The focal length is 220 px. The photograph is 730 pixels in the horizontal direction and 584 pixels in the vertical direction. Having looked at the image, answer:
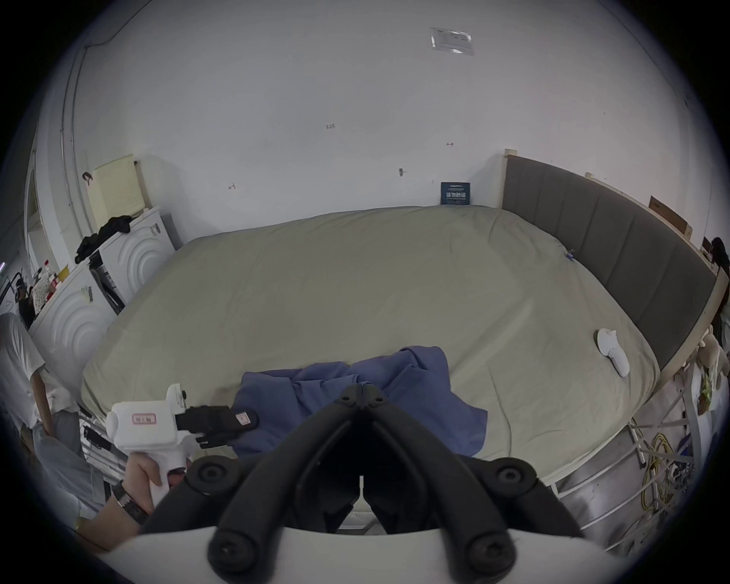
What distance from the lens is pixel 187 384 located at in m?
0.343

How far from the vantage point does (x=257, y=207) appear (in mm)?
1123

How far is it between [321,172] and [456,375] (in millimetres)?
1110

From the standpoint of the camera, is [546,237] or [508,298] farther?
[546,237]

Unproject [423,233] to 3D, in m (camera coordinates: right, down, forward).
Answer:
(0.217, -0.221, 0.770)

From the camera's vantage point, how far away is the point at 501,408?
275 millimetres

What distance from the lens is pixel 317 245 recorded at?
0.777m

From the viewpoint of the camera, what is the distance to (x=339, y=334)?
43.8 centimetres

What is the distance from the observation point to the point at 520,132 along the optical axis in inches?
31.40

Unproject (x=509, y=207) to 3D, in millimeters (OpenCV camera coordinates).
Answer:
(753, -444, 911)

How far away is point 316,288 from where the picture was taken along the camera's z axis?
1.855ft

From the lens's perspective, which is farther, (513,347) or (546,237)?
(546,237)

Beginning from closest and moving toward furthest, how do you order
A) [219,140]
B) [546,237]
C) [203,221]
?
[546,237]
[219,140]
[203,221]

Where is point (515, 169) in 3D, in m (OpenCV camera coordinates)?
(0.753, -0.617, 0.792)

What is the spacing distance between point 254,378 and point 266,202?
1113 millimetres

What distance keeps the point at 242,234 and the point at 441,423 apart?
1231 millimetres

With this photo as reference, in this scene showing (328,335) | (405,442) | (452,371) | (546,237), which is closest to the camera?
(405,442)

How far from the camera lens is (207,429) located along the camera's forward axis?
0.633 ft

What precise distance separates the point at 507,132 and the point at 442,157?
0.444 meters

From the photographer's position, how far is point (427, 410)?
9.92 inches

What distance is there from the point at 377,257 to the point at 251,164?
95.8 centimetres

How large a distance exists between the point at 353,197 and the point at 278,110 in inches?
25.52

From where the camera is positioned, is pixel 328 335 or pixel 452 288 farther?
pixel 452 288
